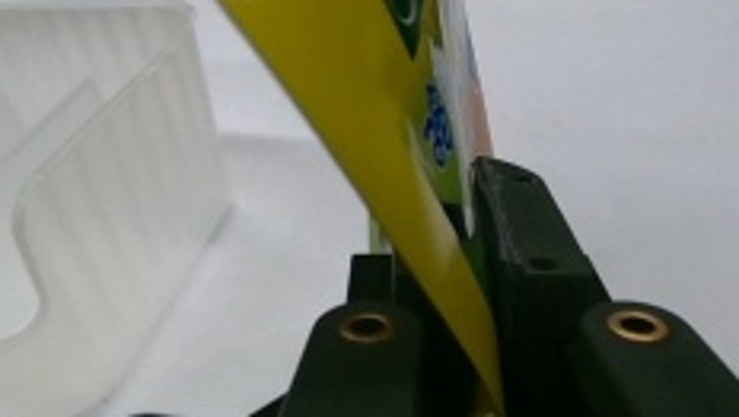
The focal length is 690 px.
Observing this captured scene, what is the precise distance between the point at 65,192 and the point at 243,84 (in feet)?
0.676

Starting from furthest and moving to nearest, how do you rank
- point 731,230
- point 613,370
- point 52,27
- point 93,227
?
1. point 52,27
2. point 731,230
3. point 93,227
4. point 613,370

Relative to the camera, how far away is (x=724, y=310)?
0.234m

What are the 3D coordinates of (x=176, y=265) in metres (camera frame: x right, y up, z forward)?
(-0.076, -0.023, 0.279)

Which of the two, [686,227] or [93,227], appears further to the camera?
[686,227]

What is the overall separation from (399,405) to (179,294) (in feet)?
0.758

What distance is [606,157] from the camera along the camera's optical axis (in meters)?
0.305

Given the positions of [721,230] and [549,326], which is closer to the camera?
[549,326]

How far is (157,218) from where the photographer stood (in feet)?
0.862

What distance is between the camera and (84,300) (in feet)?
0.744

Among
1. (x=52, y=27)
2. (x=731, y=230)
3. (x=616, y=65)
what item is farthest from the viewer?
(x=616, y=65)

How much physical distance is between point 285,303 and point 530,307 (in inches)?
7.83

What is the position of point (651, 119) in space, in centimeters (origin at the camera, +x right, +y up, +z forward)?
(13.4, 4.2, 32.2)

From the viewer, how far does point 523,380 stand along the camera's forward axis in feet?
0.260

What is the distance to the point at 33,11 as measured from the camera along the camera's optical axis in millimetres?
302

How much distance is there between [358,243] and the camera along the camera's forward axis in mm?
287

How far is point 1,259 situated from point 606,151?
25.4cm

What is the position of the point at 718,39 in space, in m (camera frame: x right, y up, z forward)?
(0.191, 0.092, 0.367)

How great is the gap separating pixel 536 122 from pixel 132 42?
0.613ft

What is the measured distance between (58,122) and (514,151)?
198 mm

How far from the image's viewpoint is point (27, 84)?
327 mm

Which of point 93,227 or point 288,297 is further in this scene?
point 288,297

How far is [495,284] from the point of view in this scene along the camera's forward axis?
84 mm
